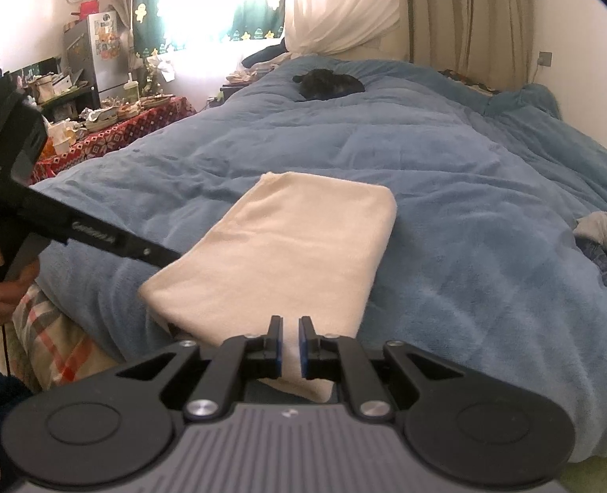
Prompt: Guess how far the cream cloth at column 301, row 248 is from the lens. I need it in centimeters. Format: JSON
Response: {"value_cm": 20.6}

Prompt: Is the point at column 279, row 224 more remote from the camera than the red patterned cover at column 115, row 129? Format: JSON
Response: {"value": false}

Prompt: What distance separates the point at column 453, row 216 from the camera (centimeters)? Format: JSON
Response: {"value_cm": 26.6}

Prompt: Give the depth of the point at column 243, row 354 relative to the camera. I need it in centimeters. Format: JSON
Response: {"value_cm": 8.4}

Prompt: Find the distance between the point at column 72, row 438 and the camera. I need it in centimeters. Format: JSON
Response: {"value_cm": 3.4}

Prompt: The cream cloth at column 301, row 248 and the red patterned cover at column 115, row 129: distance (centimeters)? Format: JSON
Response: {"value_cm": 137.3}

